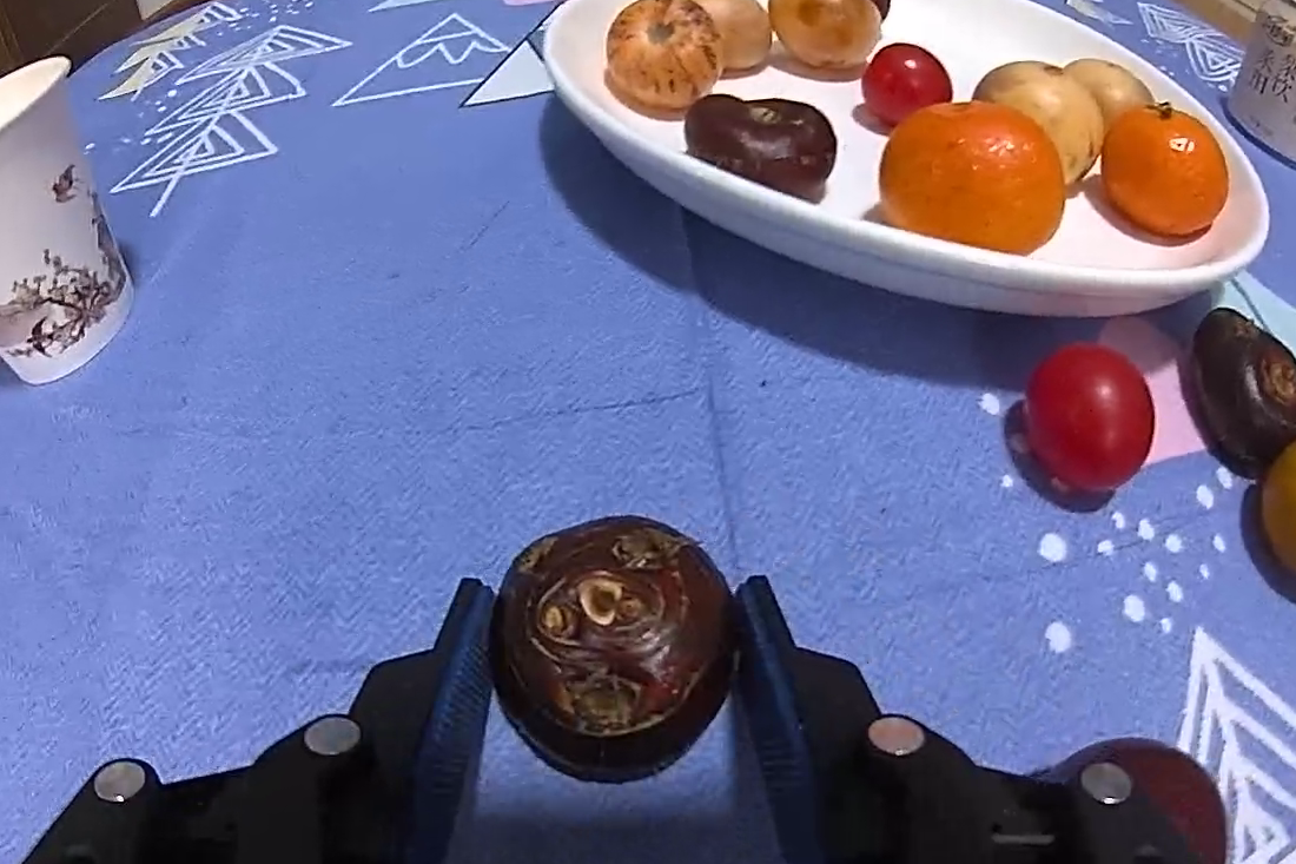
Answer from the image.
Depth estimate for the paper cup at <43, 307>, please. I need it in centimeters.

approx. 16.1 cm

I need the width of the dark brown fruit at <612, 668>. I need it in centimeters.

approx. 3.6 cm

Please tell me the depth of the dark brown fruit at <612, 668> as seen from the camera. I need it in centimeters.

approx. 10.0 cm

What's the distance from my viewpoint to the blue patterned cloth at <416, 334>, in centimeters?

approx. 17.7 cm

